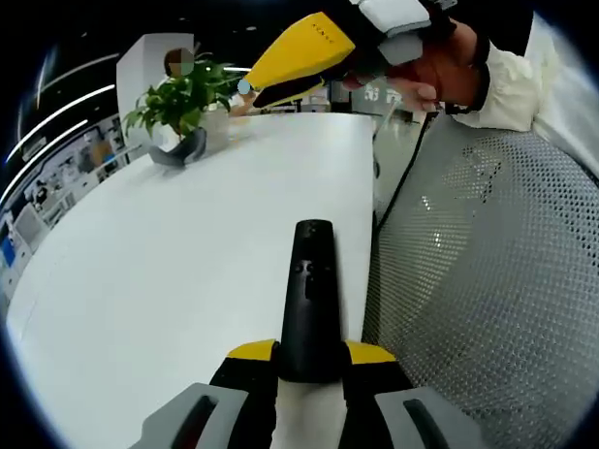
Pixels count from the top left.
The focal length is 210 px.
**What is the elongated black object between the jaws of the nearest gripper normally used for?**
Controlling a device remotely

**In this picture, how far from the camera is the black remote control at 308,300 in cm? Return JSON.**
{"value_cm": 12.1}

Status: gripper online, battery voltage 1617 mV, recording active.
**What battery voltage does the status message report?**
1617 mV

**The surface at 412,289 is how far from the camera in cm? Return JSON.**
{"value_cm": 13.7}

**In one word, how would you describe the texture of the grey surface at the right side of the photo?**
Perforated

**Say the depth of the potted plant at 181,101. I need it in cm. Return JSON.**
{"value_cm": 42.4}

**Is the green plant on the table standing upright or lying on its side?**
Standing upright

